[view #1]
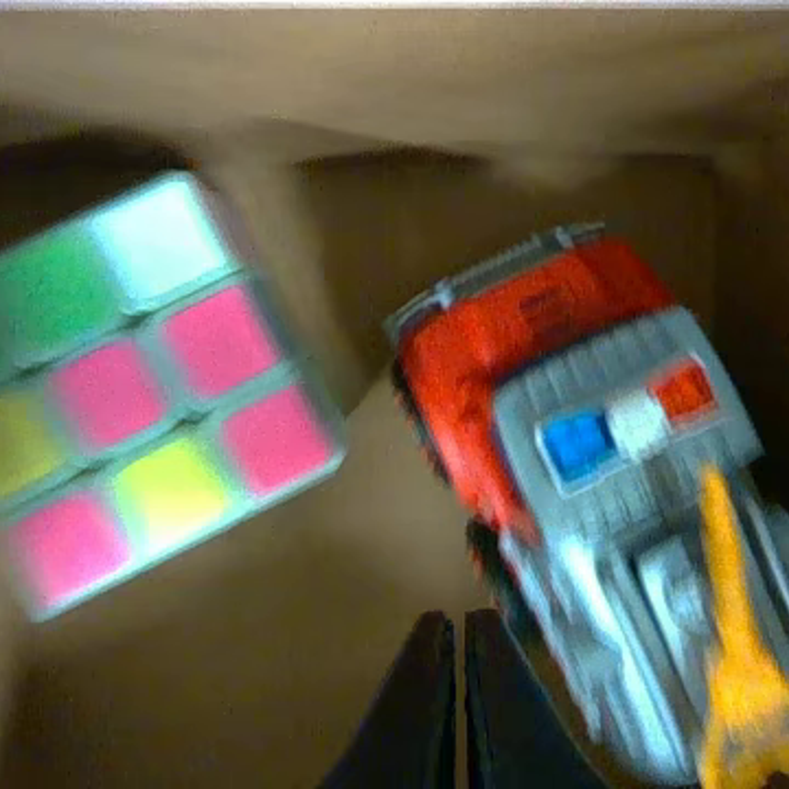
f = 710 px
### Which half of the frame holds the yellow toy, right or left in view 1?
right

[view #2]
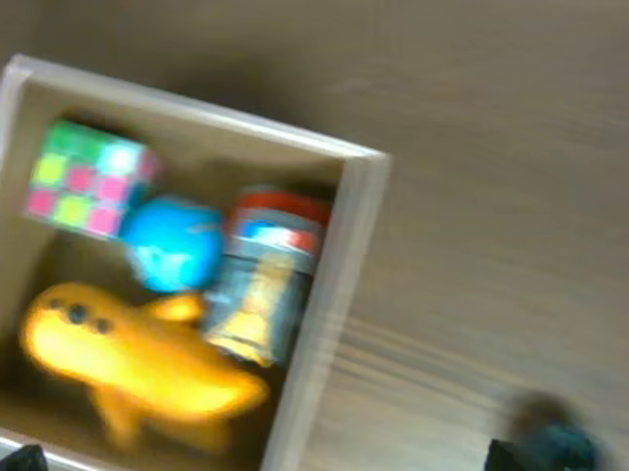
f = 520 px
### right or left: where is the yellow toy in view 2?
left

